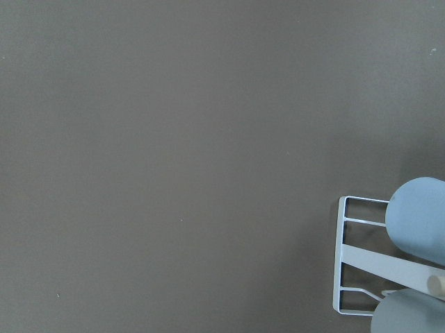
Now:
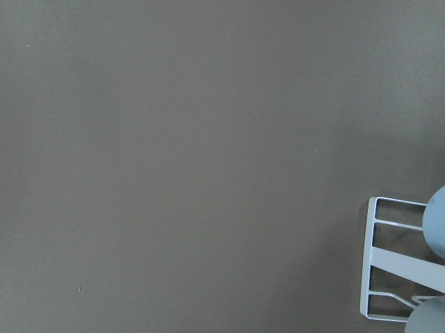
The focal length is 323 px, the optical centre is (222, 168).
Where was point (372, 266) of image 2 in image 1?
[343, 263]
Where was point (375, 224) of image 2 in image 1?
[345, 222]
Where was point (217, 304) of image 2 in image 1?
[194, 304]
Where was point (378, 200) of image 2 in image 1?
[347, 199]
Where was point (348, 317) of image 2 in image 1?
[321, 313]
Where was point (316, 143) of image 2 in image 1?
[286, 146]
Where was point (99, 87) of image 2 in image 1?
[74, 97]
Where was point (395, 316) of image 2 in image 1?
[364, 310]
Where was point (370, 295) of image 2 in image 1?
[341, 291]
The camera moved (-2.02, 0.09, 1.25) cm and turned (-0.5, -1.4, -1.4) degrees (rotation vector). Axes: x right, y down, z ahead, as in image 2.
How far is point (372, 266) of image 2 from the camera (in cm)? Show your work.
Match in image 1: (343, 263)
Lens distortion: small
Corrected for the turn = (343, 263) rotated by (0.5, 1.4, 1.4) degrees = (349, 264)
Parallax in x = 349 - 372 = -23 px
Pixels from centre = 349 - 222 = 127 px
Depth = (focal length * move right - pixels from centre * move ahead) / parallax = (323 * (-2.02) - 127 * 1.25) / (-23) = (-652.46 - 158.75) / (-23) = -811.21 / (-23) = 35.3 cm
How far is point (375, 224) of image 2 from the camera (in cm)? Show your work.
Match in image 1: (345, 222)
Lens distortion: small
Corrected for the turn = (345, 222) rotated by (0.5, 1.4, 1.4) degrees = (353, 223)
Parallax in x = 353 - 375 = -22 px
Pixels from centre = 353 - 222 = 131 px
Depth = (focal length * move right - pixels from centre * move ahead) / parallax = (323 * (-2.02) - 131 * 1.25) / (-22) = (-652.46 - 163.75) / (-22) = -816.21 / (-22) = 37.1 cm
